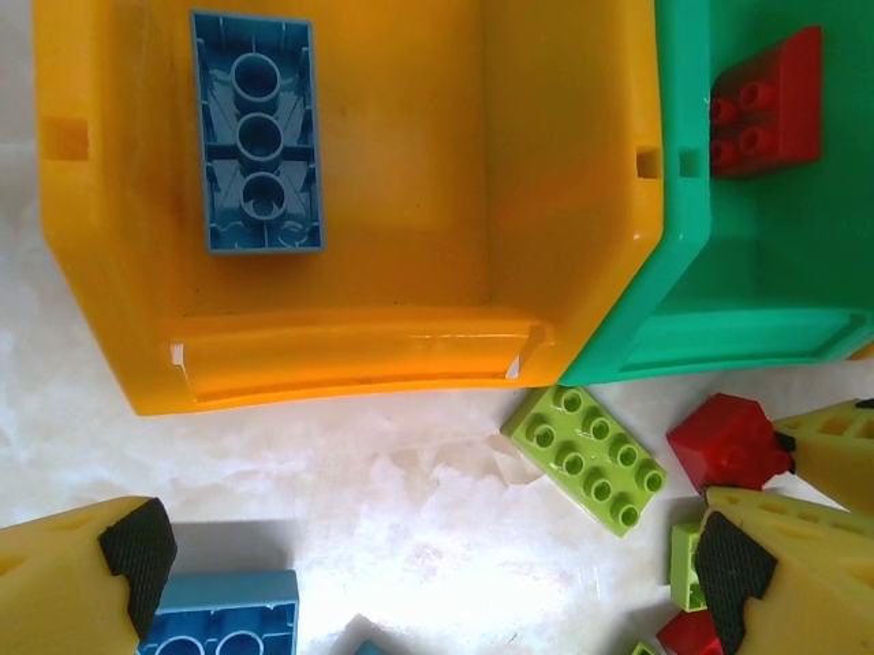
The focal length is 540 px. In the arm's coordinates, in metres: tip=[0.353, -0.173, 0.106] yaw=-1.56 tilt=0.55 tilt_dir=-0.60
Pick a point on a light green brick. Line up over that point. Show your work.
Light green brick: at (587, 457)
Going straight down, the gripper lands at: (342, 430)
Offset right in the picture ≈ 0.089 m
Offset up in the picture ≈ -0.013 m
Picture right, in the arm's axes = (cos(yaw), sin(yaw)) = (cos(-1.56), sin(-1.56)) = (0.011, -1.000)
Picture up, in the arm's axes = (-sin(yaw), cos(yaw)) = (1.000, 0.011)
Move = offset right · picture right + offset up · picture up = 0.089 · (0.011, -1.000) + (-0.013) · (1.000, 0.011) = (-0.012, -0.089) m
Goal = tip + move = (0.353, -0.173) + (-0.012, -0.089) = (0.341, -0.262) m
Length of the move = √((-0.012)² + (-0.089)²) = 0.090 m
Lined up before moving (within 0.02 m)? 0.090 ≥ 0.02, so no
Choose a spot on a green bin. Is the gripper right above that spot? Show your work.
Green bin: at (710, 313)
Going straight down, the gripper lands at: (342, 430)
Offset right in the picture ≈ 0.104 m
Offset up in the picture ≈ 0.040 m
Picture right, in the arm's axes = (cos(yaw), sin(yaw)) = (cos(-1.56), sin(-1.56)) = (0.011, -1.000)
Picture up, in the arm's axes = (-sin(yaw), cos(yaw)) = (1.000, 0.011)
Move = offset right · picture right + offset up · picture up = 0.104 · (0.011, -1.000) + 0.040 · (1.000, 0.011) = (0.041, -0.104) m
Goal = tip + move = (0.353, -0.173) + (0.041, -0.104) = (0.394, -0.277) m
Length of the move = √(0.041² + (-0.104)²) = 0.112 m
Lined up (within 0.02 m)? 0.112 ≥ 0.02, so no
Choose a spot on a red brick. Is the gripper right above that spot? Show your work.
Red brick: at (769, 101)
Going straight down, the gripper lands at: (342, 430)
Offset right in the picture ≈ 0.146 m
Offset up in the picture ≈ 0.116 m
Picture right, in the arm's axes = (cos(yaw), sin(yaw)) = (cos(-1.56), sin(-1.56)) = (0.011, -1.000)
Picture up, in the arm's axes = (-sin(yaw), cos(yaw)) = (1.000, 0.011)
Move = offset right · picture right + offset up · picture up = 0.146 · (0.011, -1.000) + 0.116 · (1.000, 0.011) = (0.118, -0.145) m
Goal = tip + move = (0.353, -0.173) + (0.118, -0.145) = (0.471, -0.318) m
Length of the move = √(0.118² + (-0.145)²) = 0.187 m
Lined up (within 0.02 m)? 0.187 ≥ 0.02, so no
